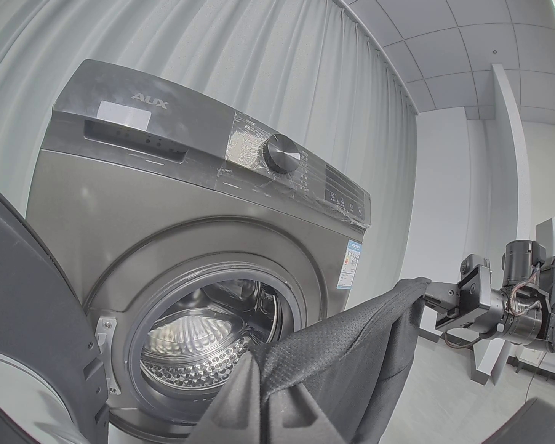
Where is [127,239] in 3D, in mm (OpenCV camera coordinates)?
(-169, 16, 186)

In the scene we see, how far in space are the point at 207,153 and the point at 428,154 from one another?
3.104 meters

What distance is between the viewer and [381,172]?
165.3 cm

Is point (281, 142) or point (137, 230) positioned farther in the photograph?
point (281, 142)

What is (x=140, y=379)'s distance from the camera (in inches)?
7.43

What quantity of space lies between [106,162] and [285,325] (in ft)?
1.339

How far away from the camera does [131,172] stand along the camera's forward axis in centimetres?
18.5

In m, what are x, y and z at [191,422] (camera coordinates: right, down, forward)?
(-0.151, 0.362, 0.227)

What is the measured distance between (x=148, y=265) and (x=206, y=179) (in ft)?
0.423

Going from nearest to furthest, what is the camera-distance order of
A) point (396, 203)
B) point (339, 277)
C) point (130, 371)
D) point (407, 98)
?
point (130, 371)
point (339, 277)
point (396, 203)
point (407, 98)

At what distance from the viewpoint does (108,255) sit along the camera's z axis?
0.173 meters

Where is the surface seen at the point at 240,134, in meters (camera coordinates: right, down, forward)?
(-0.049, -0.121, 0.261)

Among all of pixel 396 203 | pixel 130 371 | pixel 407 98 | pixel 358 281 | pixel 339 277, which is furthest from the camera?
pixel 407 98

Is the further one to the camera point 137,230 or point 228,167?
point 228,167

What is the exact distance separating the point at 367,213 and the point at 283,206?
9.99 inches

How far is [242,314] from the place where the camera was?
62.6 centimetres

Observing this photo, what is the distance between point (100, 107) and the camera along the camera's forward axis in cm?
15.0

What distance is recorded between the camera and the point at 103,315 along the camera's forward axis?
0.171 metres

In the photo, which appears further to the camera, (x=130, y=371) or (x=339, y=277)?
(x=339, y=277)

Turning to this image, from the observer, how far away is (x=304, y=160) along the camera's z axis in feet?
1.106

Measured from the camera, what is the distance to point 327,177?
14.67 inches

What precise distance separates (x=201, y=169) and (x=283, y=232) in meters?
0.159

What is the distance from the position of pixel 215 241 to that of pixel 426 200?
9.131ft
